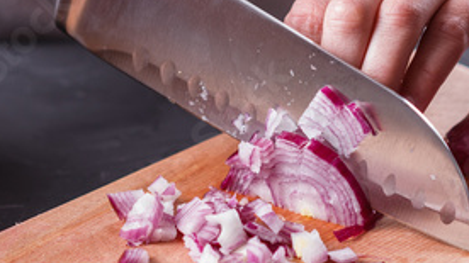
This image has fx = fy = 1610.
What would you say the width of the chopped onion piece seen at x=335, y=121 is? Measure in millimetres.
It measures about 26 millimetres.
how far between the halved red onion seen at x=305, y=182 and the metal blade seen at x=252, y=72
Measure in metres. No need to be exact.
Best guess: 0.05 metres.
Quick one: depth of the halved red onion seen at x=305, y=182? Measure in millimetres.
Looks like 658 millimetres.
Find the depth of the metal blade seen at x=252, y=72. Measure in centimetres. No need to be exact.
Close to 66 centimetres.
